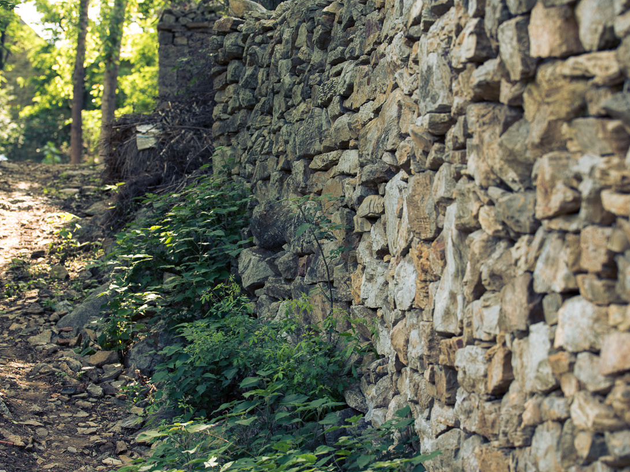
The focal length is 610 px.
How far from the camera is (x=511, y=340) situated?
79.3 inches

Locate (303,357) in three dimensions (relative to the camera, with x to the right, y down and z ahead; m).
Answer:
(-0.07, 0.72, 3.58)

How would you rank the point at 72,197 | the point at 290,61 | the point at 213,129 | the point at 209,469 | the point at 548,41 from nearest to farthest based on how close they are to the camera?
the point at 548,41 < the point at 209,469 < the point at 290,61 < the point at 213,129 < the point at 72,197

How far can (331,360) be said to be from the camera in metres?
3.49

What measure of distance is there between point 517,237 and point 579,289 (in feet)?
1.13

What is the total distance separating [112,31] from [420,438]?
37.3 feet

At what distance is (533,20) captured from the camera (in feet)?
5.87

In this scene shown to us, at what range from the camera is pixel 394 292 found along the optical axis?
3.08 metres

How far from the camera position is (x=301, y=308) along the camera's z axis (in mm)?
4079

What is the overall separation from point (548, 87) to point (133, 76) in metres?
15.6

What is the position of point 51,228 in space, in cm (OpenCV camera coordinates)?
(-366, -10, 830)

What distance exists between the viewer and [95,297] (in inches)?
232

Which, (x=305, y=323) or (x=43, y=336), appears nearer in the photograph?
(x=305, y=323)

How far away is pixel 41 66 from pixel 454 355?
20.7m

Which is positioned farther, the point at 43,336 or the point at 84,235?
the point at 84,235

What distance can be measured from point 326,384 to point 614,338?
210 centimetres

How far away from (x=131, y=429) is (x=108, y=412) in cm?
39

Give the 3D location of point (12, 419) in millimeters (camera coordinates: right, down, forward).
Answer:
(-2165, 1315, 4280)

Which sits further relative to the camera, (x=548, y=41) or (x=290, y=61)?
(x=290, y=61)

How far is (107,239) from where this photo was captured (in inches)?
301

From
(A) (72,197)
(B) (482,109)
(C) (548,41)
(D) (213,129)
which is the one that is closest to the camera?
(C) (548,41)

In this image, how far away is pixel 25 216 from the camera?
29.1 feet

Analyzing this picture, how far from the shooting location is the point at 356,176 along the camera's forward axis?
3.71m
